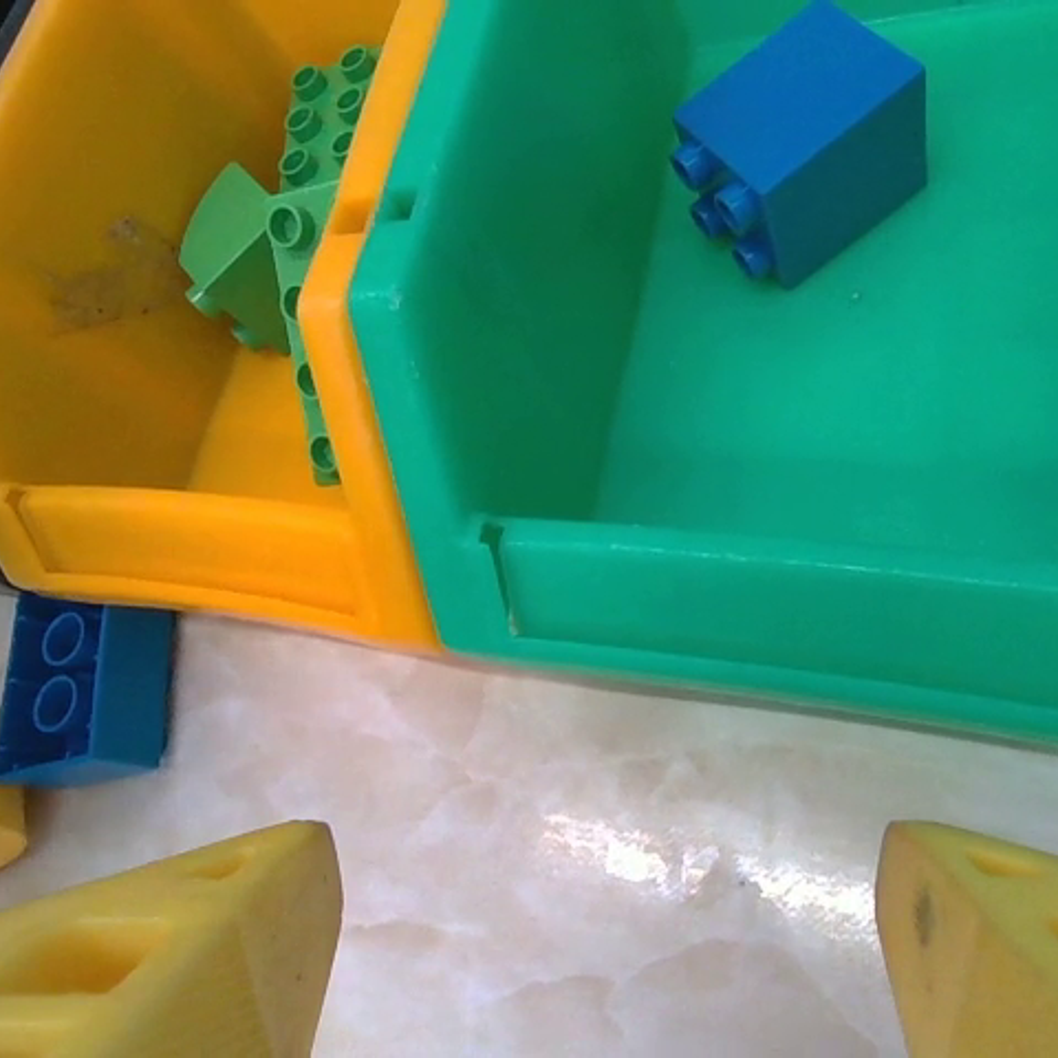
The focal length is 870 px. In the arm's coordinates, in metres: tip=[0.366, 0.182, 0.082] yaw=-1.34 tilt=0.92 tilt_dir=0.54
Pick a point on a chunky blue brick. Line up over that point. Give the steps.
Chunky blue brick: at (803, 148)
Going straight down, the gripper lands at: (757, 884)
Error right in the picture ≈ 0.027 m
Error up in the picture ≈ 0.128 m
Picture right, in the arm's axes = (cos(yaw), sin(yaw)) = (cos(-1.34), sin(-1.34)) = (0.229, -0.973)
Picture up, in the arm's axes = (-sin(yaw), cos(yaw)) = (0.973, 0.229)
Move = error right × picture right + error up × picture up = 0.027 × (0.229, -0.973) + 0.128 × (0.973, 0.229) = (0.131, 0.003) m
New position = tip + move = (0.366, 0.182) + (0.131, 0.003) = (0.497, 0.185) m
Length of the move = √(0.131² + 0.003²) = 0.131 m
Lined up to begin with (within 0.02 m)? 0.131 ≥ 0.02, so no
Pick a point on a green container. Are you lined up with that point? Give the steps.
Green container: at (979, 483)
Going straight down, the gripper lands at: (757, 884)
Error right in the picture ≈ 0.048 m
Error up in the picture ≈ 0.069 m
Picture right, in the arm's axes = (cos(yaw), sin(yaw)) = (cos(-1.34), sin(-1.34)) = (0.229, -0.973)
Picture up, in the arm's axes = (-sin(yaw), cos(yaw)) = (0.973, 0.229)
Move = error right × picture right + error up × picture up = 0.048 × (0.229, -0.973) + 0.069 × (0.973, 0.229) = (0.078, -0.031) m
New position = tip + move = (0.366, 0.182) + (0.078, -0.031) = (0.444, 0.151) m
Length of the move = √(0.078² + (-0.031)²) = 0.084 m
Lined up (within 0.02 m)? 0.084 ≥ 0.02, so no
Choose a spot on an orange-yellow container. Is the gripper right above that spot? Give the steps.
Orange-yellow container: at (122, 450)
Going straight down, the gripper lands at: (757, 884)
Error right in the picture ≈ -0.145 m
Error up in the picture ≈ 0.102 m
Picture right, in the arm's axes = (cos(yaw), sin(yaw)) = (cos(-1.34), sin(-1.34)) = (0.229, -0.973)
Picture up, in the arm's axes = (-sin(yaw), cos(yaw)) = (0.973, 0.229)
Move = error right × picture right + error up × picture up = -0.145 × (0.229, -0.973) + 0.102 × (0.973, 0.229) = (0.066, 0.164) m
New position = tip + move = (0.366, 0.182) + (0.066, 0.164) = (0.432, 0.346) m
Length of the move = √(0.066² + 0.164²) = 0.177 m
Lined up (within 0.02 m)? 0.177 ≥ 0.02, so no
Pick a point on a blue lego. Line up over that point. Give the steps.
Blue lego: at (87, 666)
Going straight down, the gripper lands at: (757, 884)
Error right in the picture ≈ -0.151 m
Error up in the picture ≈ 0.050 m
Picture right, in the arm's axes = (cos(yaw), sin(yaw)) = (cos(-1.34), sin(-1.34)) = (0.229, -0.973)
Picture up, in the arm's axes = (-sin(yaw), cos(yaw)) = (0.973, 0.229)
Move = error right × picture right + error up × picture up = -0.151 × (0.229, -0.973) + 0.050 × (0.973, 0.229) = (0.014, 0.158) m
New position = tip + move = (0.366, 0.182) + (0.014, 0.158) = (0.380, 0.340) m
Length of the move = √(0.014² + 0.158²) = 0.159 m
Lined up to begin with (within 0.02 m)? 0.159 ≥ 0.02, so no
